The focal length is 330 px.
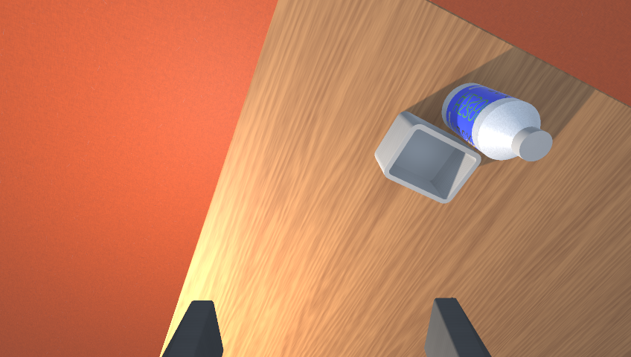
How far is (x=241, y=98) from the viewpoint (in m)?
1.08

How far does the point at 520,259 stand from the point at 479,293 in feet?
0.30

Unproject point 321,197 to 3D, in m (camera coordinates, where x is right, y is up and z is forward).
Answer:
(0.008, -0.028, 0.481)

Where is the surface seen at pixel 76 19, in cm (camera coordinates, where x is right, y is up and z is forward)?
(-70.1, 46.5, 96.5)

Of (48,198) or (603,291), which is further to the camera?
(48,198)

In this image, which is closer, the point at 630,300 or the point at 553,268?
the point at 553,268

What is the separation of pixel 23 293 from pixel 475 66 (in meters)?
1.87

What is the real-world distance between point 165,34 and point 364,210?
87.0 cm

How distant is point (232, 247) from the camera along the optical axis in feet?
1.69

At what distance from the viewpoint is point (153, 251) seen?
1342mm

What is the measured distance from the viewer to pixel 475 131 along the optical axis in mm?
348

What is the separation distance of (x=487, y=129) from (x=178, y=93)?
38.89 inches

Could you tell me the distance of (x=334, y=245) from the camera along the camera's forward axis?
1.709ft

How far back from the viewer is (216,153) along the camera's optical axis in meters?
1.17

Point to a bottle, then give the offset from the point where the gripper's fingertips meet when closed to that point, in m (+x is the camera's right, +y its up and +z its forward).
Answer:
(495, 123), offset (0.176, 0.105, 0.215)

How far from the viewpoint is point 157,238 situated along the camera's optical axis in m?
1.31

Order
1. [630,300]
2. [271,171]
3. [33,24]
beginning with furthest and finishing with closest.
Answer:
[33,24] → [630,300] → [271,171]

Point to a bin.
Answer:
(425, 158)

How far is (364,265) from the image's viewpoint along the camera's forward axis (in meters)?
0.54
